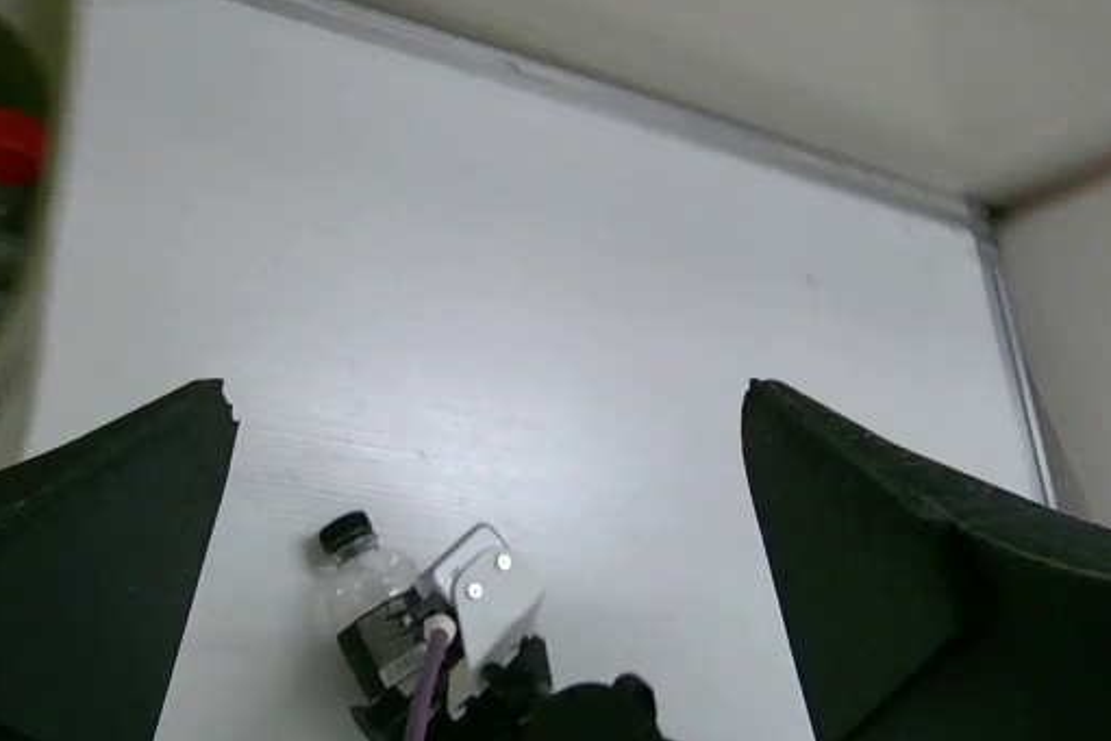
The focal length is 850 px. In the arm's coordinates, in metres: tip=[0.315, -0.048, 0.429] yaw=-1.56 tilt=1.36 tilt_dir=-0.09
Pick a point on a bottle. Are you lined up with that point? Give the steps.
Bottle: pixel (368, 572)
Spot straight below the gripper: (200, 615)
Offset right in the picture ~ 0.094 m
Offset up in the picture ~ 0.028 m
Picture right, in the arm's axes = (cos(yaw), sin(yaw)) = (cos(-1.56), sin(-1.56)) = (0.011, -1.000)
Picture up, in the arm's axes = (-sin(yaw), cos(yaw)) = (1.000, 0.011)
Move = offset right * picture right + offset up * picture up = 0.094 * (0.011, -1.000) + 0.028 * (1.000, 0.011) = (0.029, -0.094) m
New position = tip + move = (0.315, -0.048) + (0.029, -0.094) = (0.344, -0.142) m
Distance to move = sqrt(0.029**2 + (-0.094)**2) = 0.098 m
Lined up (within 0.02 m)? 0.098 >= 0.02, so no
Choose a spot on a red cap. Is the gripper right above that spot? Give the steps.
Red cap: pixel (1, 140)
Spot straight below the gripper: (200, 615)
Offset right in the picture ~ -0.123 m
Offset up in the picture ~ 0.153 m
Picture right, in the arm's axes = (cos(yaw), sin(yaw)) = (cos(-1.56), sin(-1.56)) = (0.011, -1.000)
Picture up, in the arm's axes = (-sin(yaw), cos(yaw)) = (1.000, 0.011)
Move = offset right * picture right + offset up * picture up = -0.123 * (0.011, -1.000) + 0.153 * (1.000, 0.011) = (0.152, 0.125) m
New position = tip + move = (0.315, -0.048) + (0.152, 0.125) = (0.467, 0.077) m
Distance to move = sqrt(0.152**2 + 0.125**2) = 0.197 m
Lined up (within 0.02 m)? 0.197 >= 0.02, so no
